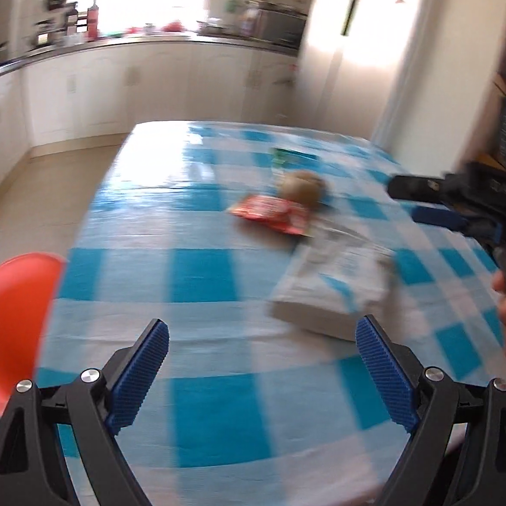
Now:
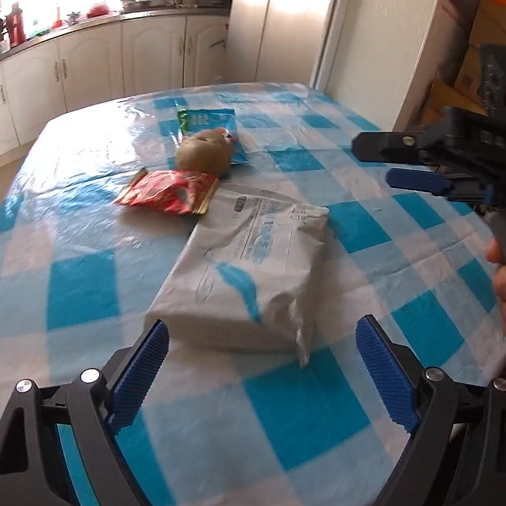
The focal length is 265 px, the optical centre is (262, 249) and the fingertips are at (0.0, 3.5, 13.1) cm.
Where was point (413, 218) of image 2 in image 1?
[452, 269]
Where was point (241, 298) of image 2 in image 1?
[344, 299]
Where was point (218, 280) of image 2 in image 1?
[326, 285]
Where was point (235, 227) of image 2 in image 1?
[330, 251]
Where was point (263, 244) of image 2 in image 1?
[353, 267]
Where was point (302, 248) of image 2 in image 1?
[380, 274]
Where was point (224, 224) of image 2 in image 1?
[321, 247]
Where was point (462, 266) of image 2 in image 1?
[485, 310]
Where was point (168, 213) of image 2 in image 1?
[275, 230]
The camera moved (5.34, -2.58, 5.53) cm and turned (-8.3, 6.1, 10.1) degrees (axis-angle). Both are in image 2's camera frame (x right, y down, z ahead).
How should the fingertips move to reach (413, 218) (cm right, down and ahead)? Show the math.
In image 1: (452, 269)
Lens distortion: too large to triangulate
Depth ≈ 25.2 cm
Right of the camera ≈ 16.4 cm
Down from the camera ≈ -3.4 cm
From the fingertips = (right, down, depth) - fingertips = (16.4, -3.4, 25.2) - (0.0, 3.5, 13.1) = (16.4, -6.9, 12.1) cm
Would the fingertips close on that exact spot? no
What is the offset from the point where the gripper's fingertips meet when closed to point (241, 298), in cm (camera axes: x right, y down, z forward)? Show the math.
In image 1: (344, 299)
Lens distortion: too large to triangulate
Depth ≈ 13.7 cm
Right of the camera = (x - centre x) · depth / focal length = (241 - 262) · 13.7 / 265 = -1.1 cm
Down from the camera = (y - centre y) · depth / focal length = (298 - 249) · 13.7 / 265 = 2.5 cm
From the fingertips = (right, down, depth) - fingertips = (-1.1, 2.5, 13.7) - (0.0, 3.5, 13.1) = (-1.1, -1.0, 0.6) cm
Would the fingertips close on that exact spot? maybe
